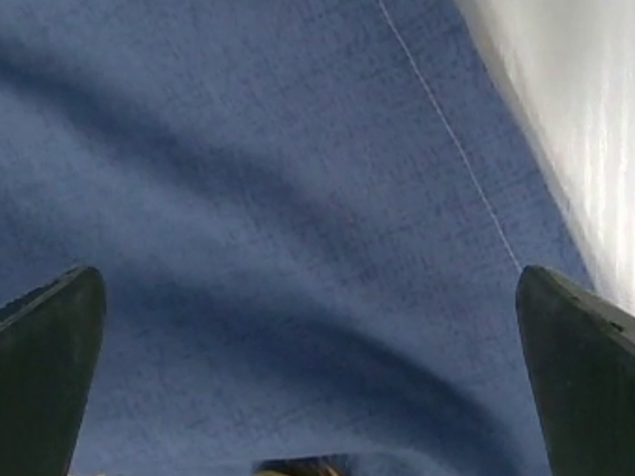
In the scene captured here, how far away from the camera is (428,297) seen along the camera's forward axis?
265 millimetres

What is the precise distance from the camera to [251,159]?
0.268 metres

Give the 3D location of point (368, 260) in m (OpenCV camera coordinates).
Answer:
(0.019, 0.008, 0.267)

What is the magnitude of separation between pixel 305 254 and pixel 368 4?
0.314 ft

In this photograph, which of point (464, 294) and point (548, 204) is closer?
point (548, 204)

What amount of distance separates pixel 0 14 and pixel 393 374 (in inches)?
8.18

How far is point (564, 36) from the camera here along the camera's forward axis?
8.40 inches

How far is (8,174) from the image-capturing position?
0.315 meters

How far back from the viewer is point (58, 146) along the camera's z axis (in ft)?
0.979

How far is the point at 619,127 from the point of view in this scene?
219mm

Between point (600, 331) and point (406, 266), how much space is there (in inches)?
6.15

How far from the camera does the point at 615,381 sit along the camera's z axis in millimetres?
102

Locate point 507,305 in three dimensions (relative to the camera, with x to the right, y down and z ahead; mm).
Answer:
(65, 23, 255)

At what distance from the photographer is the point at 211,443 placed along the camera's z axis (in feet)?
1.094

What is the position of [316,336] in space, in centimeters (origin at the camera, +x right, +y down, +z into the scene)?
(0.0, 3.8, 28.9)

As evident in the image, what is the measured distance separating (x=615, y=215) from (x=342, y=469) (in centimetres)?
15.6

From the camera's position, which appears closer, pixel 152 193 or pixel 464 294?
pixel 464 294

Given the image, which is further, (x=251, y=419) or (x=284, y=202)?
(x=251, y=419)

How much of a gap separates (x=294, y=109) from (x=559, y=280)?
143 millimetres

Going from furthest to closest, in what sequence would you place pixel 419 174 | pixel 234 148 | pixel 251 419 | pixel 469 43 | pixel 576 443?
1. pixel 251 419
2. pixel 234 148
3. pixel 419 174
4. pixel 469 43
5. pixel 576 443

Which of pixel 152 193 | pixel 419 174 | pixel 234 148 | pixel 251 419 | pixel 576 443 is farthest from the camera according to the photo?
pixel 251 419

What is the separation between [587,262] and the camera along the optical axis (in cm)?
23.9
